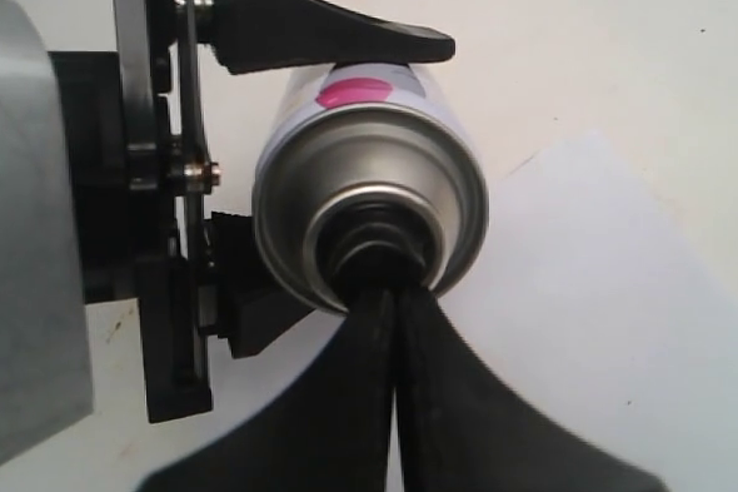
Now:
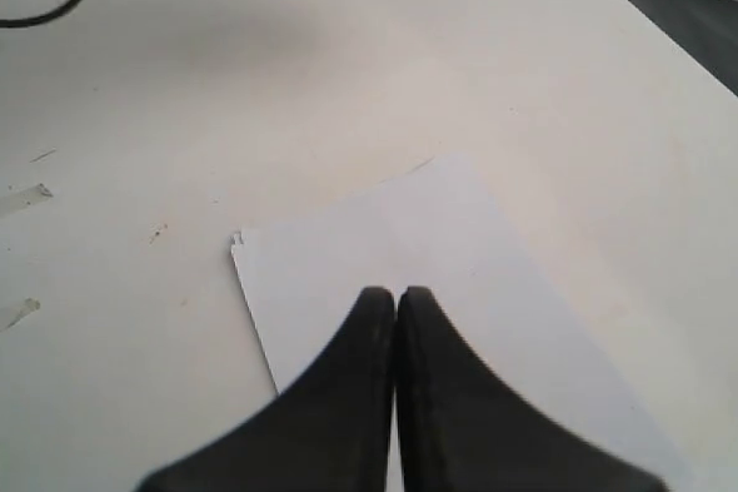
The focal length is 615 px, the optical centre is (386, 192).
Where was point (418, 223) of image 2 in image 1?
[520, 260]
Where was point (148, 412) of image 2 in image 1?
out of view
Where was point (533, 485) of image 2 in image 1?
on the gripper
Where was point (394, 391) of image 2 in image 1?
on the gripper
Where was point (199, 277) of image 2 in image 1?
hidden
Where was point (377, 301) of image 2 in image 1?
on the gripper
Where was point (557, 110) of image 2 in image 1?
out of view
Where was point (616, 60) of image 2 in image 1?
out of view
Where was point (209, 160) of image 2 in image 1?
hidden
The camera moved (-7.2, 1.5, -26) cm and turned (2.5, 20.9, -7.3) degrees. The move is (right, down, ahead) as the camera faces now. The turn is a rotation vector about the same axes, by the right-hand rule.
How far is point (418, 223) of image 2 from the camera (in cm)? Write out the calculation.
Same point in image 1: (520, 260)
Lens distortion: small
Corrected for the turn = (520, 260) rotated by (-2.5, -20.9, 7.3) degrees = (282, 289)
Parallax in x = 282 − 418 = -136 px
Pixels from centre = 282 − 386 = -104 px
Depth = (focal length × move right − pixels from centre × move ahead) ÷ parallax = (615 × (-7.2) − (-104) × (-26)) ÷ (-136) = (-4428 − 2704) ÷ (-136) = -7132 ÷ (-136) = 52.4 cm
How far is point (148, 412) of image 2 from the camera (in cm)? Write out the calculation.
Same point in image 1: out of view, so can't triangulate
Depth ≈ 43.8 cm
